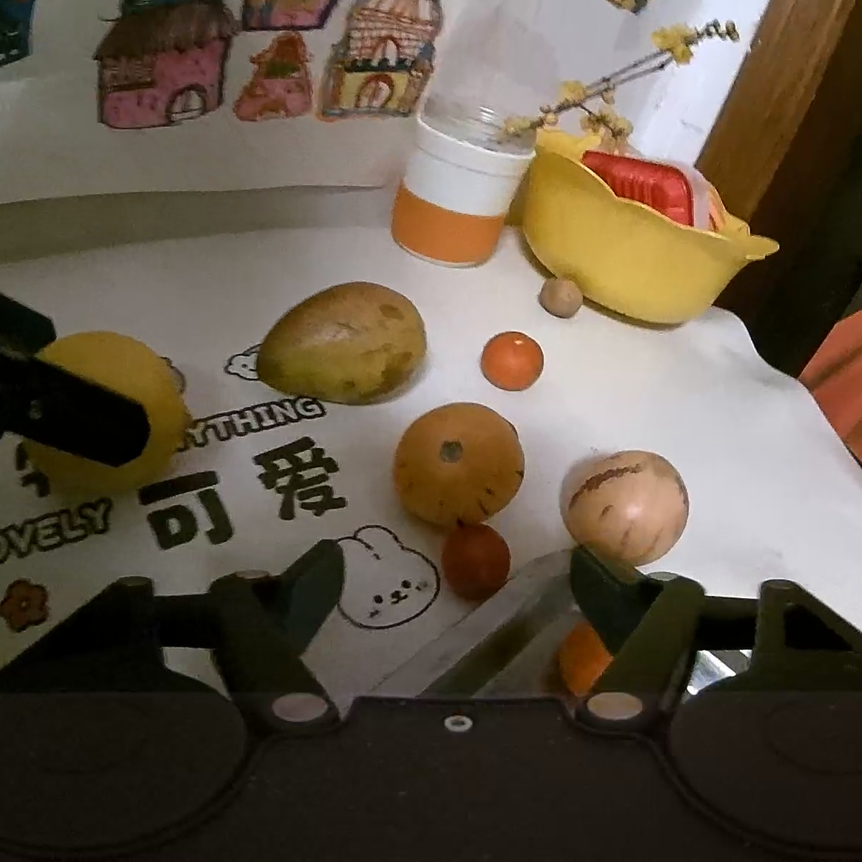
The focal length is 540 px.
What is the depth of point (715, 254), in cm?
31.4
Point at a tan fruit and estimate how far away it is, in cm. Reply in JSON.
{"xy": [458, 467], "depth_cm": 18.7}
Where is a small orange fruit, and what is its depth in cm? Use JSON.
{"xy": [514, 357], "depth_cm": 27.3}
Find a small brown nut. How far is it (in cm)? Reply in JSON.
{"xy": [561, 298], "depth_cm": 35.1}
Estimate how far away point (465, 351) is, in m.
0.298
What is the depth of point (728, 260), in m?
0.320
